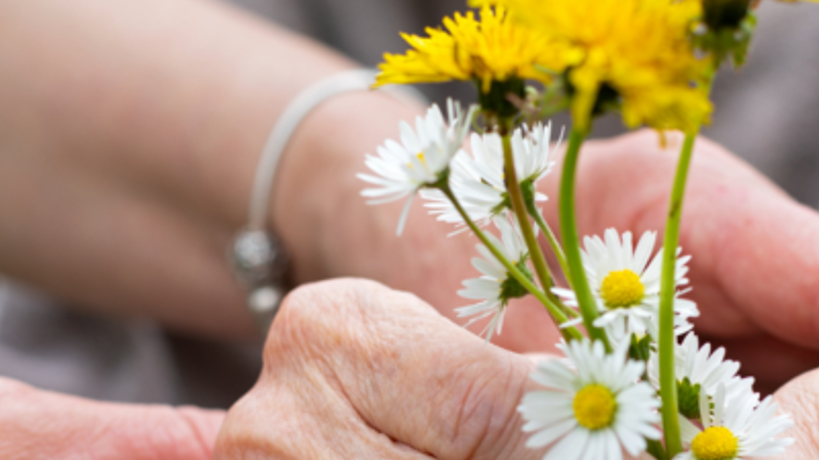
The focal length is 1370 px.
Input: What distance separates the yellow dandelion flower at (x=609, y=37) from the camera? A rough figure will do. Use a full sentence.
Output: In camera coordinates, the yellow dandelion flower at (x=609, y=37) has a depth of 0.22m.
